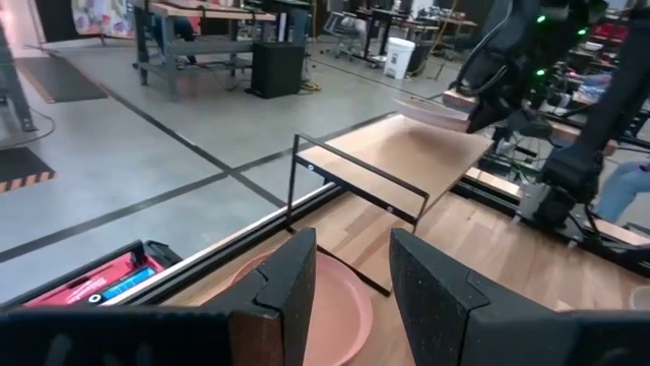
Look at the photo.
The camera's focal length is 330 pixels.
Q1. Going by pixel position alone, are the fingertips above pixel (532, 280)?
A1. yes

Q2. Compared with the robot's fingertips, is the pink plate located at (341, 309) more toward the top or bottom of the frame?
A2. bottom

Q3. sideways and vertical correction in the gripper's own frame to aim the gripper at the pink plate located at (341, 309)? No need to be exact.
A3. right by 1 cm; down by 25 cm

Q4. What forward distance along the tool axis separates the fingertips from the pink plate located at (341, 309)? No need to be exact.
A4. ~26 cm

